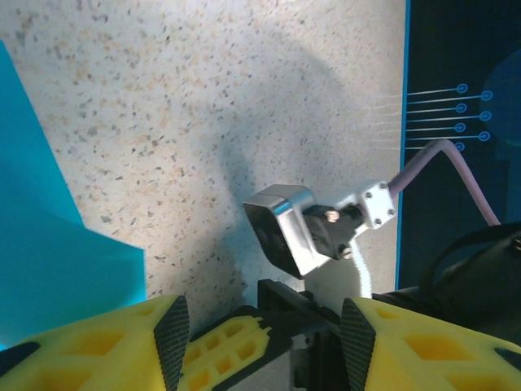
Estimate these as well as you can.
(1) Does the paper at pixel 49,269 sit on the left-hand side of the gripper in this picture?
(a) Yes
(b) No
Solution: (a)
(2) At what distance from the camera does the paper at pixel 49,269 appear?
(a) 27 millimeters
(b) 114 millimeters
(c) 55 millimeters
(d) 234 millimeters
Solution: (b)
